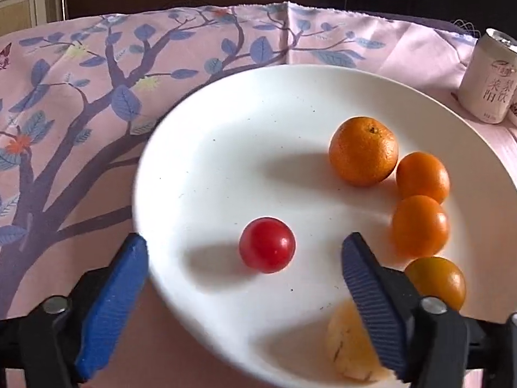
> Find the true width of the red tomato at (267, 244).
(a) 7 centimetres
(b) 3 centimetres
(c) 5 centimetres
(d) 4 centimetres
b
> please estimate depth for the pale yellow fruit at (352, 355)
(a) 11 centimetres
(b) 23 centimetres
a
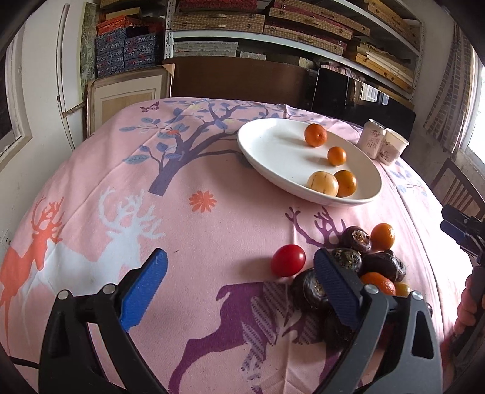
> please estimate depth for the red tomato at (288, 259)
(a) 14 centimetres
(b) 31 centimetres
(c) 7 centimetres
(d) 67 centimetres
a
